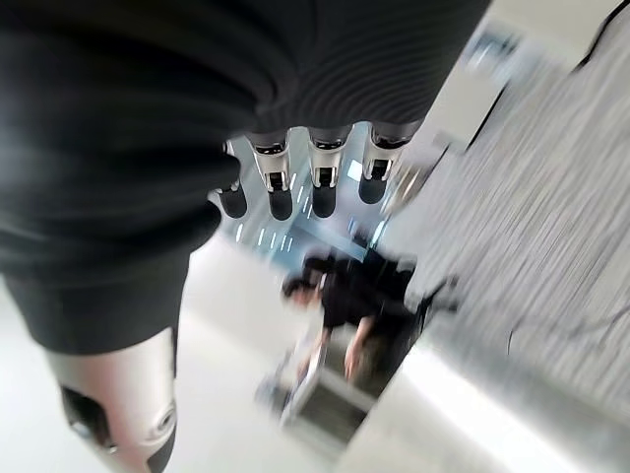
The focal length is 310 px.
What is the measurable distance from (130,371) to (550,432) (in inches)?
11.04

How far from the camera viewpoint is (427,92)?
0.222 feet

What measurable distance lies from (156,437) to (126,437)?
0.01 m

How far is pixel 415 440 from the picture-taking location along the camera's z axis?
1.009 ft

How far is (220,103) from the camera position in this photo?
0.05 metres

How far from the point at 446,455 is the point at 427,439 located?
0.90 inches

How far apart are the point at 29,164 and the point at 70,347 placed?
0.04 meters

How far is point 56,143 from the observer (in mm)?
46

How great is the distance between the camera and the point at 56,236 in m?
0.05

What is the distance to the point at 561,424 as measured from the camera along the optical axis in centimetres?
22.0

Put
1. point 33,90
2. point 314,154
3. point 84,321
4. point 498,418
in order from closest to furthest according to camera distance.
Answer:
point 33,90 → point 84,321 → point 314,154 → point 498,418

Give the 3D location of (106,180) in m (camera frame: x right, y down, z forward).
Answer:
(-0.030, -0.011, 0.049)

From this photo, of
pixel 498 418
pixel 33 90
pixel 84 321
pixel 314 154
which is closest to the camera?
pixel 33 90

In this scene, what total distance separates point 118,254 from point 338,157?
4.39 inches

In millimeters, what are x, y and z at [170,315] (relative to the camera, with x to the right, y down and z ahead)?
(-34, 17, 82)

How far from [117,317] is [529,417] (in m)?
0.30

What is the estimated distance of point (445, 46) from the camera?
55 millimetres

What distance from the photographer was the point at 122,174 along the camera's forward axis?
0.05 meters

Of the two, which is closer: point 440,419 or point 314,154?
point 314,154

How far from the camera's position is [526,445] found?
222mm

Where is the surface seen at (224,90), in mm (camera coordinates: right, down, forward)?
(-12, -27, 51)

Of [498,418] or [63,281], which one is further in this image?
[498,418]
